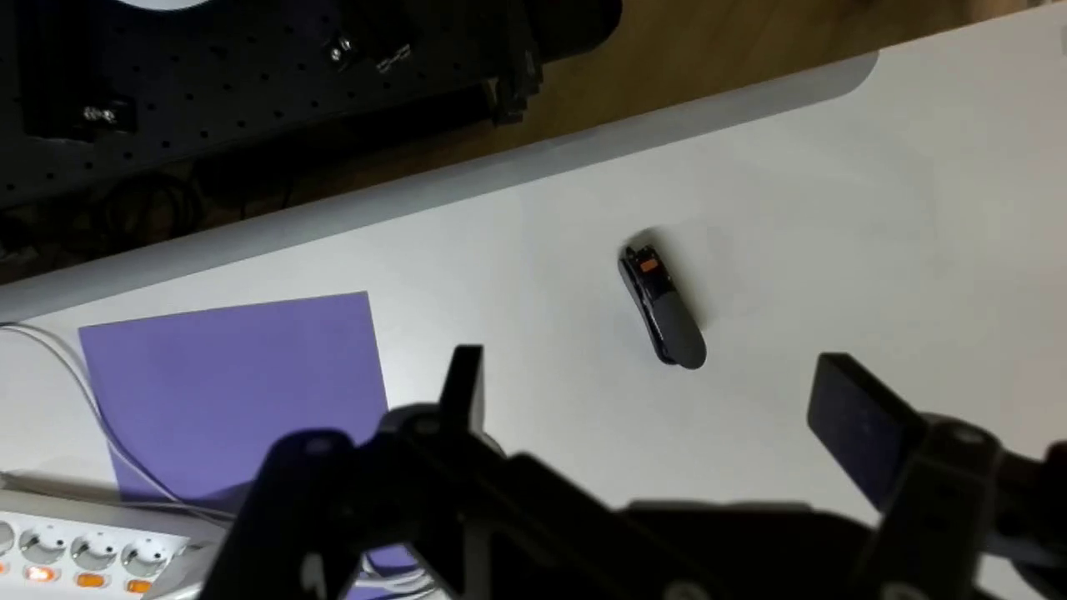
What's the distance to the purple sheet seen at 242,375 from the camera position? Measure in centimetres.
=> Approximately 58.3 cm
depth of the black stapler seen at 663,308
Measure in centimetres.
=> Approximately 58.1 cm
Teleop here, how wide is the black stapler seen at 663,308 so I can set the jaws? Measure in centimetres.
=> Approximately 4.1 cm
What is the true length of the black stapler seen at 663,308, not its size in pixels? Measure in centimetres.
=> Approximately 12.6 cm
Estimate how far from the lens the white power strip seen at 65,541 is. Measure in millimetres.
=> Approximately 562 mm
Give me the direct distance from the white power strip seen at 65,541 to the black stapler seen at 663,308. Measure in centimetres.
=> Approximately 59.4 cm
